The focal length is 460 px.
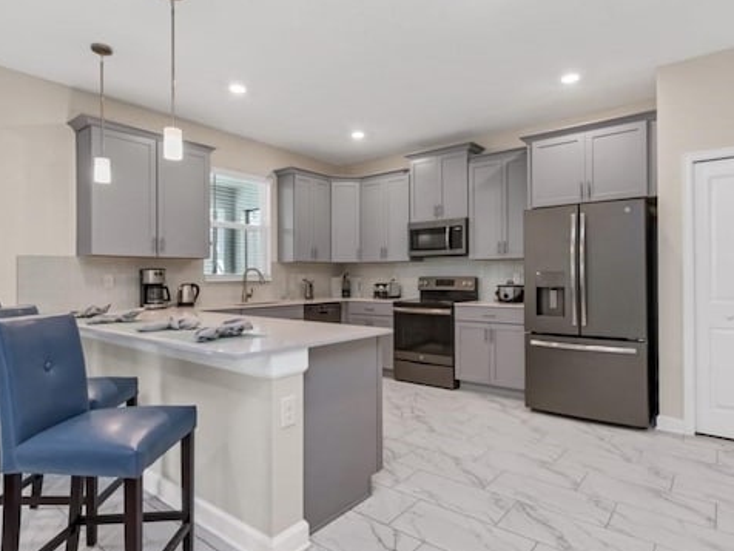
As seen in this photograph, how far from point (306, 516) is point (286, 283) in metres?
3.79

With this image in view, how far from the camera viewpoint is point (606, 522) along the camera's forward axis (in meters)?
2.24

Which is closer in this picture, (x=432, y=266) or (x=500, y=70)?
(x=500, y=70)

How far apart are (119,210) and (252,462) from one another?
2.75 meters

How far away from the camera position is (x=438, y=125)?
15.9 ft

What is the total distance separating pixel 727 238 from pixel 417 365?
2943 mm

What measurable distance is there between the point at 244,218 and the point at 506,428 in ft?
11.7

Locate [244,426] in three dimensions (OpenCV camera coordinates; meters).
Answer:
(-0.53, 0.65, 2.01)

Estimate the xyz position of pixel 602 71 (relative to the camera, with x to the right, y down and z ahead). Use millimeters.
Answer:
(1830, -1586, 3530)

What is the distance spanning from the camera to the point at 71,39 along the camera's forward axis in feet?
9.77

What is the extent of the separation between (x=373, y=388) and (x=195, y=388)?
92 centimetres

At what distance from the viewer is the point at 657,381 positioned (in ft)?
12.0

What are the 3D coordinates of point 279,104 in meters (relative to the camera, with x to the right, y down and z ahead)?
(-0.80, -1.57, 4.14)

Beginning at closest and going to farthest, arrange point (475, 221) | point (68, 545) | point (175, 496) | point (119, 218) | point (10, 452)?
point (10, 452) → point (68, 545) → point (175, 496) → point (119, 218) → point (475, 221)

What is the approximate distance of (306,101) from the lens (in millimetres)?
4087

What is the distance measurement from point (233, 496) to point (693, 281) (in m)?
3.40

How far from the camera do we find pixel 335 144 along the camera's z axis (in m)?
5.49

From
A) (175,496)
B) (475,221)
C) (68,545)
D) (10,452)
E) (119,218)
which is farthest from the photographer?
(475,221)

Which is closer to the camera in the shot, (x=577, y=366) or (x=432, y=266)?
(x=577, y=366)

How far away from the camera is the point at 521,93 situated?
3.95 metres

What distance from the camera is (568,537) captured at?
6.94 feet

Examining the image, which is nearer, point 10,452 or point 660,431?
point 10,452

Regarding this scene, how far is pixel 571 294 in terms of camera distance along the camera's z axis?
3.74m
